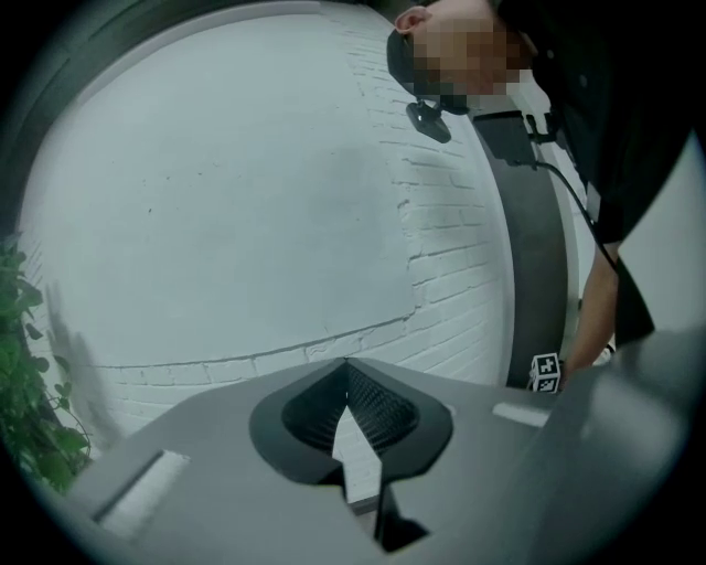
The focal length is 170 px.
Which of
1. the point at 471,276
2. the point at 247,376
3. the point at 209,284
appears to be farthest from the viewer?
the point at 471,276

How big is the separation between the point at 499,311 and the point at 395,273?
0.49 meters

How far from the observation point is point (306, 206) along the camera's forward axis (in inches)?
12.56

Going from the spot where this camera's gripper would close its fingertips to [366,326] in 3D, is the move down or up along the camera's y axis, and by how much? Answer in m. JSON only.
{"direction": "down", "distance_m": 0.048}

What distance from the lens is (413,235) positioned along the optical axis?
15.31 inches

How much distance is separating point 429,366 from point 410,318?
17.6 centimetres

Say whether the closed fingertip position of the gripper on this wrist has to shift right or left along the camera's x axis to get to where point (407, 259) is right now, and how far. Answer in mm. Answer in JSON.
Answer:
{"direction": "right", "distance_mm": 124}

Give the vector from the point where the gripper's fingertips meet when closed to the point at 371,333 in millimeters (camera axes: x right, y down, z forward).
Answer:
(35, 69, 265)

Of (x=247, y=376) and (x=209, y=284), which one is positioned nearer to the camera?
(x=209, y=284)

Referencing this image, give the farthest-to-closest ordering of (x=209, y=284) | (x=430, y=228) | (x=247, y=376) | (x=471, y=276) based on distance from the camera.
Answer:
(x=471, y=276) > (x=430, y=228) > (x=247, y=376) > (x=209, y=284)

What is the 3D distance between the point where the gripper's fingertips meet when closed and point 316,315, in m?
0.24

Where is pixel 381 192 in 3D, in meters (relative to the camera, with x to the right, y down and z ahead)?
(0.067, -0.207, 0.359)

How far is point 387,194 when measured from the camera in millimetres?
364

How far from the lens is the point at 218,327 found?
288mm

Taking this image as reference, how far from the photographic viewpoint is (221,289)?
11.28 inches

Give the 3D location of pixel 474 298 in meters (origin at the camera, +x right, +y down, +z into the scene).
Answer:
(0.390, 0.056, 0.461)

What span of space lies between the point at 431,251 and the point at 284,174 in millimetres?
394

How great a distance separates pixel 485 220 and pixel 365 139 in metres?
0.46

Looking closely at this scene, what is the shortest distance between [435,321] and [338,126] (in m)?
0.57

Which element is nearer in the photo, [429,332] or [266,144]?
[266,144]

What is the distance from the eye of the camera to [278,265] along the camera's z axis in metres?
0.31

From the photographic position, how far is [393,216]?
37.0 centimetres

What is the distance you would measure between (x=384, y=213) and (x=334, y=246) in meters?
0.14

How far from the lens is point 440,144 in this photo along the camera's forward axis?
0.40 metres

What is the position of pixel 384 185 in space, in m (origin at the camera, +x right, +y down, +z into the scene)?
(0.076, -0.226, 0.361)

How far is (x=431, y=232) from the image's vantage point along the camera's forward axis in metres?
0.40

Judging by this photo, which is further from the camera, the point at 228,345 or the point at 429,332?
the point at 429,332
